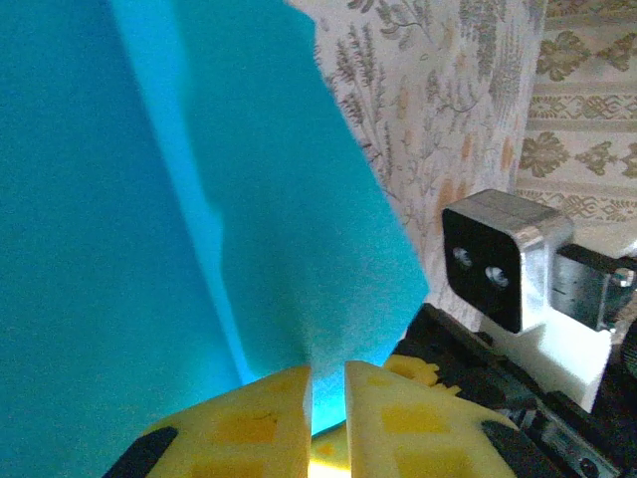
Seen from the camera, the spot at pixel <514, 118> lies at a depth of 43.6 cm.
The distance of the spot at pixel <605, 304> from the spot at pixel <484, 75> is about 22.8 cm.
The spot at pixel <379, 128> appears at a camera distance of 16.2 cm.
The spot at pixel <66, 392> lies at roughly 7.2 cm from the camera.
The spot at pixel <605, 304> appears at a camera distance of 11.8 cm.
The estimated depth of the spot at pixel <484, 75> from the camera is 29.1 cm.
